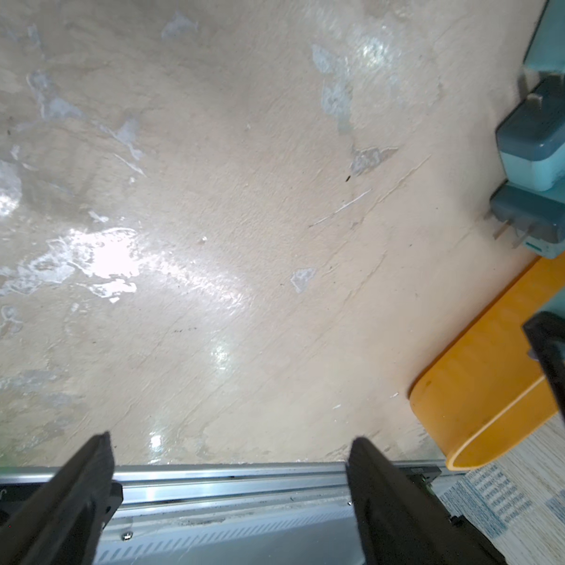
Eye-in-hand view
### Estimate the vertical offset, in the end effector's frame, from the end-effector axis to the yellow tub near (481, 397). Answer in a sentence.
The up/down offset of the yellow tub near (481, 397) from the tool axis, in the gripper's frame, is 13.6 cm down.

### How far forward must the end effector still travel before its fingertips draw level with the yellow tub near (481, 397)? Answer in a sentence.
Depth-wise, along the approach, the yellow tub near (481, 397) lies in front of the fingers by 15.0 cm.

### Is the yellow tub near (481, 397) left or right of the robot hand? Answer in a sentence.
With the gripper as reference, the yellow tub near (481, 397) sits to the right.

